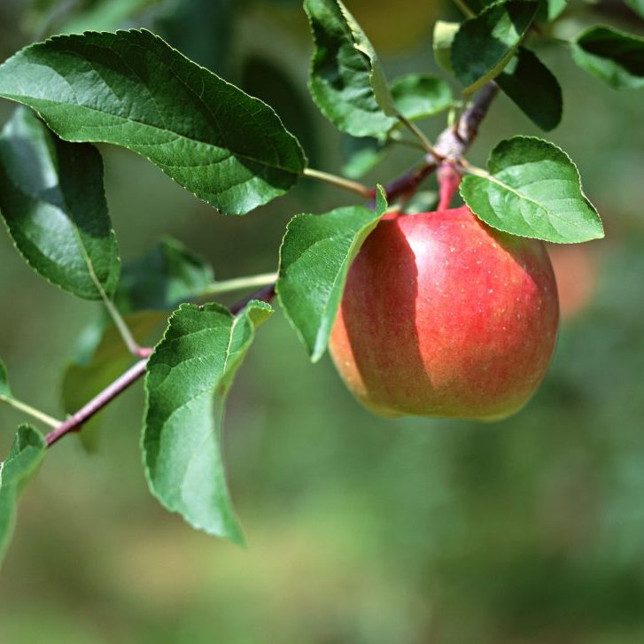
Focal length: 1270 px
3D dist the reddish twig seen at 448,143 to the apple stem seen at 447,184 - 0.7 inches
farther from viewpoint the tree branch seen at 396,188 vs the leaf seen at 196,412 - The tree branch
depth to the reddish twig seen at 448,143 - 18.1 inches
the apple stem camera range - 17.7 inches
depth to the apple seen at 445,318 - 16.4 inches
